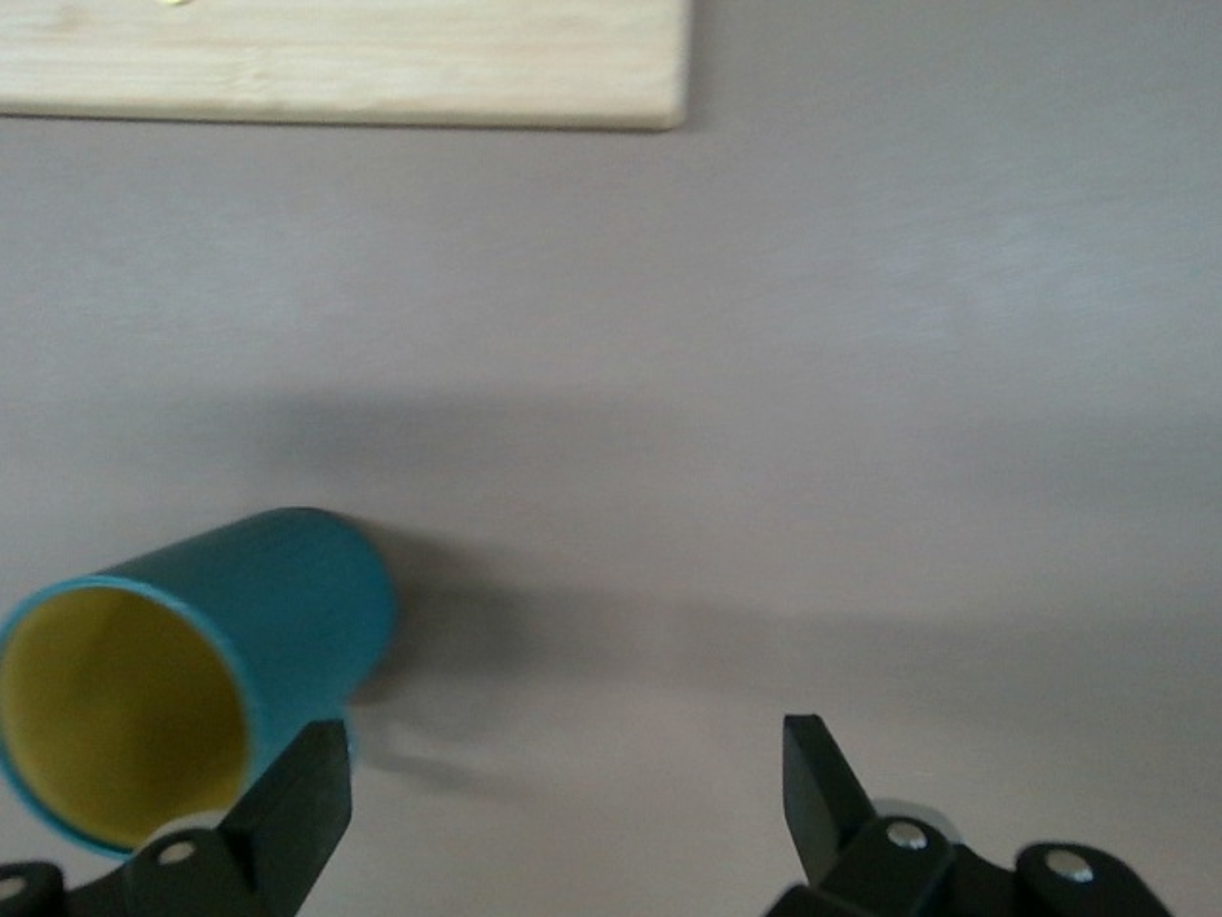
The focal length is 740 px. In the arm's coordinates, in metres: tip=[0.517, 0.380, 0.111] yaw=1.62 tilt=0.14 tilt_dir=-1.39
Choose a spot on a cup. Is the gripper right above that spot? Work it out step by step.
Cup: pixel (125, 707)
Spot straight below the gripper: (622, 587)
Error right in the image ~ -0.150 m
Error up in the image ~ -0.025 m
Image right, in the arm's axes = (cos(yaw), sin(yaw)) = (cos(1.62), sin(1.62)) = (-0.049, 0.999)
Image up, in the arm's axes = (-sin(yaw), cos(yaw)) = (-0.999, -0.049)
Move = error right * image right + error up * image up = -0.150 * (-0.049, 0.999) + (-0.025) * (-0.999, -0.049) = (0.032, -0.149) m
New position = tip + move = (0.517, 0.380) + (0.032, -0.149) = (0.549, 0.231) m
Distance to move = sqrt(0.032**2 + (-0.149)**2) = 0.152 m
Lined up (within 0.02 m)? 0.152 >= 0.02, so no
